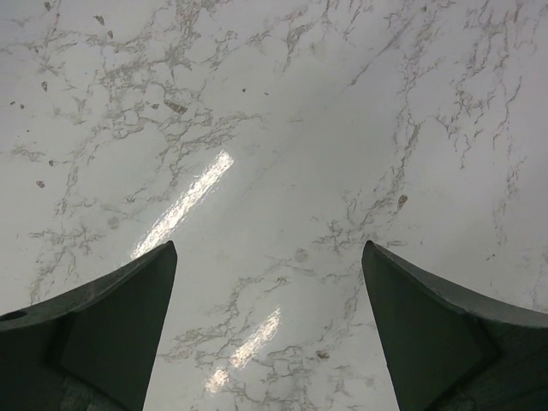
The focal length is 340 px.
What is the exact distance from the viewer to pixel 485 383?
6.6 centimetres

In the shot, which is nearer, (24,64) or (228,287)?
(228,287)

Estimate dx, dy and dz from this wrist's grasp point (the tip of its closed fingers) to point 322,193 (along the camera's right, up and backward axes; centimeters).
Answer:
(4.9, 3.2, -16.9)

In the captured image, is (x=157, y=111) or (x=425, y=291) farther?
(x=157, y=111)

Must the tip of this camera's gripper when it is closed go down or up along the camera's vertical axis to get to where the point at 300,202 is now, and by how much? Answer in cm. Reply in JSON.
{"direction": "up", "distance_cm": 2.4}

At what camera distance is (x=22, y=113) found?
356mm

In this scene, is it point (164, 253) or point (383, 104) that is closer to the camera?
point (164, 253)

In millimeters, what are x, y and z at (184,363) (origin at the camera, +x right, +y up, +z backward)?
(-88, -157, -332)

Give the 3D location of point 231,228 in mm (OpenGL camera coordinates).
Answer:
(-40, -21, -328)

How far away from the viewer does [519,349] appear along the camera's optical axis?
2.23 inches

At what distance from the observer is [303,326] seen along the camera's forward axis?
1.046ft

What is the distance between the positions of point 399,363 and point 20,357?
10.4 centimetres

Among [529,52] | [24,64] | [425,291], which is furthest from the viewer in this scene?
[24,64]

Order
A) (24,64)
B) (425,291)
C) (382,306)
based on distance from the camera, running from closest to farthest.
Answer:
(425,291), (382,306), (24,64)

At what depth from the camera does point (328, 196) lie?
31.8 centimetres

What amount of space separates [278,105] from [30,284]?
1.054ft

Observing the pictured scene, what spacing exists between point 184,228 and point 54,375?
269 mm

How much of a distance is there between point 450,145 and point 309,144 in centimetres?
12.9

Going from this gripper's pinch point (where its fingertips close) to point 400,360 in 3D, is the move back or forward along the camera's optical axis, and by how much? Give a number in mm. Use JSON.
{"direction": "back", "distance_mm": 39}

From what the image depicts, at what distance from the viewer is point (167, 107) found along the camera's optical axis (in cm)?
33.7

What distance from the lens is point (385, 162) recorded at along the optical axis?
0.312 metres

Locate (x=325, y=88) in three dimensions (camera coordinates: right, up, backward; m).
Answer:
(0.051, 0.112, -0.319)

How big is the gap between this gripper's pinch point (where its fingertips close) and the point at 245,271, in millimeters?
184

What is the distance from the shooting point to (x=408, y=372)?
103mm

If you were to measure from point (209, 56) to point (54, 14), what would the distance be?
0.179 m

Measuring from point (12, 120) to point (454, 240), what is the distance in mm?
466

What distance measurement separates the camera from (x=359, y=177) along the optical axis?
0.315 metres
